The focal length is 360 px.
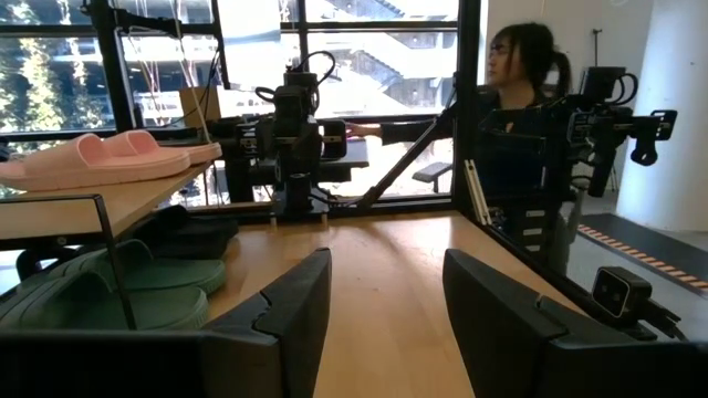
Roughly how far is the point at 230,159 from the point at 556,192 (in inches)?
34.23

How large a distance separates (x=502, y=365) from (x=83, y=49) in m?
3.313

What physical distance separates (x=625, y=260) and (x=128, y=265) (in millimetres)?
2851

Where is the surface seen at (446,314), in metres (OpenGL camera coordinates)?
(0.105, -0.132, -0.422)

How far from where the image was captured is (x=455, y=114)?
0.757 metres

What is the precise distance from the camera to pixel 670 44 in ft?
8.513

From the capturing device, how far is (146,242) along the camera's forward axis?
599 millimetres

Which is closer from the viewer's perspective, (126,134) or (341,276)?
(341,276)

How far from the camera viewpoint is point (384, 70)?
282.9 cm

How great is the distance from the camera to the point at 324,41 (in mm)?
2743

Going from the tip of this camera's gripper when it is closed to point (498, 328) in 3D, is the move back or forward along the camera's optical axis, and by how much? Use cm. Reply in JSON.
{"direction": "back", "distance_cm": 3.7}

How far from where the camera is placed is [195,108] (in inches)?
45.53

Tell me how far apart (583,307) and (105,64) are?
1328mm

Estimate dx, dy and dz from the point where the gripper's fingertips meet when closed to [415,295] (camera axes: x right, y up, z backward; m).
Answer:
(0.066, -0.102, -0.356)

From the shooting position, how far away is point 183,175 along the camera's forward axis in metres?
0.552

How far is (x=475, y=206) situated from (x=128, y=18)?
110.7cm

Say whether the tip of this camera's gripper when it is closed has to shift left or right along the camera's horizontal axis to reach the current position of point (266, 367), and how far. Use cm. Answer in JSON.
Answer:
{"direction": "left", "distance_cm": 2.3}

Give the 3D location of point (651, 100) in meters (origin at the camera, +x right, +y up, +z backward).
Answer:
(2.275, 0.797, -2.741)

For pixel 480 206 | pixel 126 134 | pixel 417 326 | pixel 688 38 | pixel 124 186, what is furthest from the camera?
pixel 688 38

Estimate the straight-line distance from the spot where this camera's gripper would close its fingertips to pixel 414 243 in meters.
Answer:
0.534

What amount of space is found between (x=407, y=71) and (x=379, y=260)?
2575mm

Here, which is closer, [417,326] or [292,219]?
[417,326]

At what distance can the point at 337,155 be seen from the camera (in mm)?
621

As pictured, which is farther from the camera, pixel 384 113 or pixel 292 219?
pixel 384 113

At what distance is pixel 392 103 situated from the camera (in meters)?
2.899

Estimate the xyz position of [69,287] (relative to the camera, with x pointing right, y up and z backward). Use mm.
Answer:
(-333, -98, -409)

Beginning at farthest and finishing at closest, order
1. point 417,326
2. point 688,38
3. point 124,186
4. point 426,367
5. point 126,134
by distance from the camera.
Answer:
point 688,38, point 126,134, point 124,186, point 417,326, point 426,367
